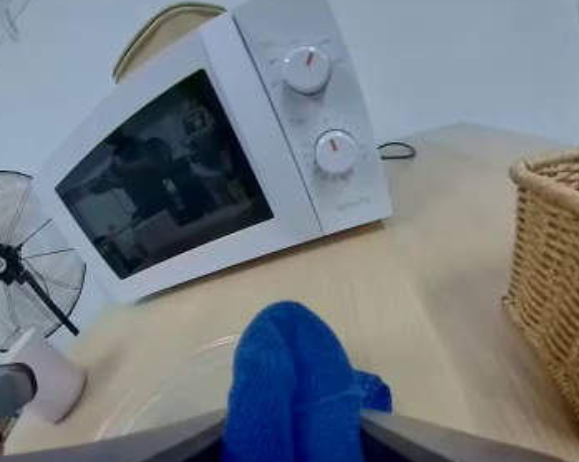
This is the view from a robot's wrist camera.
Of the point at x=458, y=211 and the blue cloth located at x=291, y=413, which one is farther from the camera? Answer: The point at x=458, y=211.
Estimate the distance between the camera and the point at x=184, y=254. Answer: ~314 mm.
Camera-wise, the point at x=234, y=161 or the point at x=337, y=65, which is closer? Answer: The point at x=337, y=65.
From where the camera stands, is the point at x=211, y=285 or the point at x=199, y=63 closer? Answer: The point at x=199, y=63.
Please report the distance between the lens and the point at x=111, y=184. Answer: ~282 mm.
